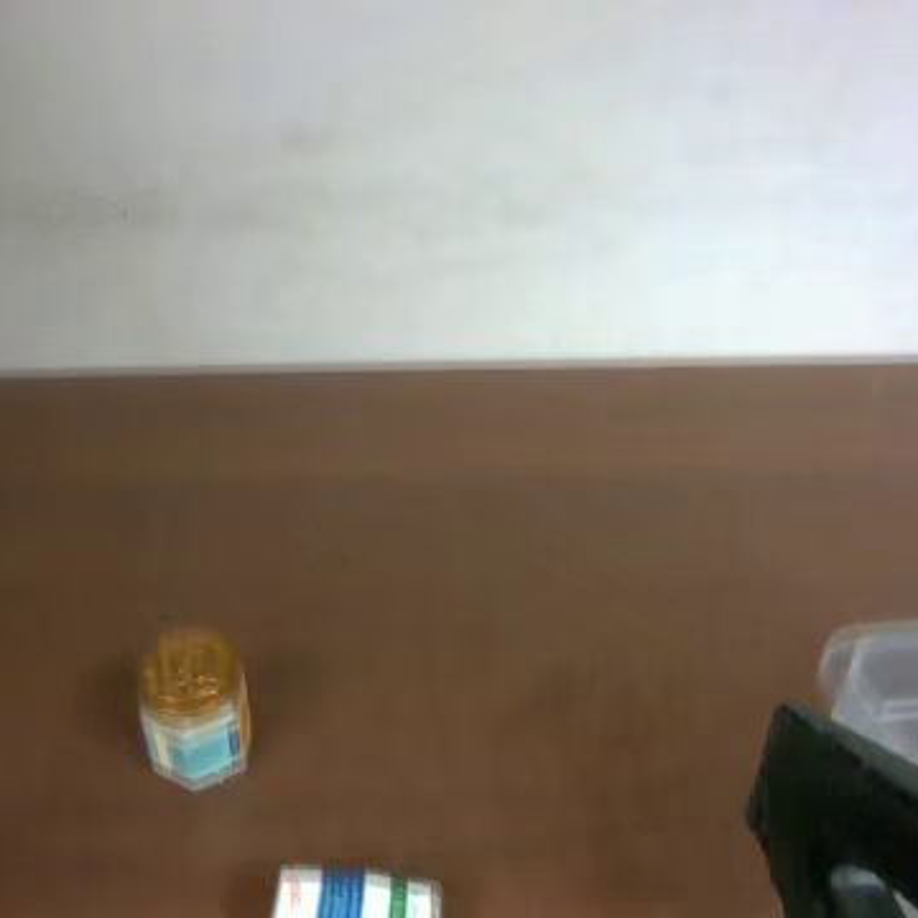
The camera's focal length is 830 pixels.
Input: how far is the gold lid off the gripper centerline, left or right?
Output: left: 6.7 centimeters
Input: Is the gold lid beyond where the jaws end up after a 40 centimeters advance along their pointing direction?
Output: no
